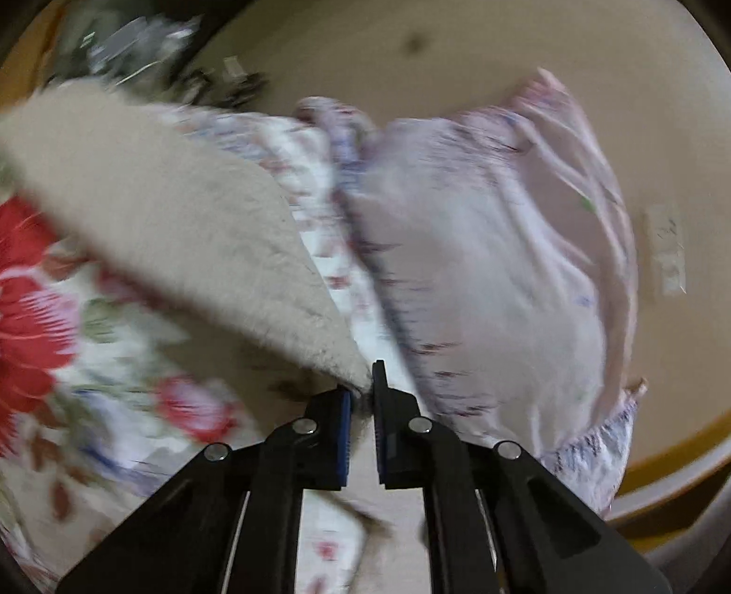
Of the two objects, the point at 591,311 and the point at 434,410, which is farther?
the point at 434,410

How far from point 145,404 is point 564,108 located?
484 mm

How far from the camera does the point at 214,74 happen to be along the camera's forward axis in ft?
1.173

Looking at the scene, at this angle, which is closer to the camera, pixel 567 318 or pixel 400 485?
pixel 400 485

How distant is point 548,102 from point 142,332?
1.522ft

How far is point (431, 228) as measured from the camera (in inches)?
10.53

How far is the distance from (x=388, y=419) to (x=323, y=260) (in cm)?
17.7

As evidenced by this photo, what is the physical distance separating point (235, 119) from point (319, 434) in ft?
0.756

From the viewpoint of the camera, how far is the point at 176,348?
0.372 feet

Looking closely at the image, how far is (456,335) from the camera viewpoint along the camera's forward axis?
0.290 m

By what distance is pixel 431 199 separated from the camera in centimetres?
26.5

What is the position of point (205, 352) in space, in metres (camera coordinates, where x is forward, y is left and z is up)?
(0.127, 0.080, -0.028)

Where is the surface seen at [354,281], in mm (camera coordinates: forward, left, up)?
(280, 11, 15)

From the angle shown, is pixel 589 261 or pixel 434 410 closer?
pixel 589 261

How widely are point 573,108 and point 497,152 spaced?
158 millimetres

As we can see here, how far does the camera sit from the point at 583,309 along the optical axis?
26.5 centimetres

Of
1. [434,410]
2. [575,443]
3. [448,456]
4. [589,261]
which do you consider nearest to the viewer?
[448,456]

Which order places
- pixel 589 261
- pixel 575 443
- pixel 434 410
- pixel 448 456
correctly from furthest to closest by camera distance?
pixel 575 443, pixel 434 410, pixel 589 261, pixel 448 456

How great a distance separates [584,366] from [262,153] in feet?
1.375

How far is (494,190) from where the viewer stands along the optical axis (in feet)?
0.852

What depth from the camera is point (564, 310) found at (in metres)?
0.265

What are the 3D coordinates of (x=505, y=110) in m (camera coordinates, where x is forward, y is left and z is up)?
(0.276, -0.176, 0.235)

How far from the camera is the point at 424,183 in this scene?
10.54 inches
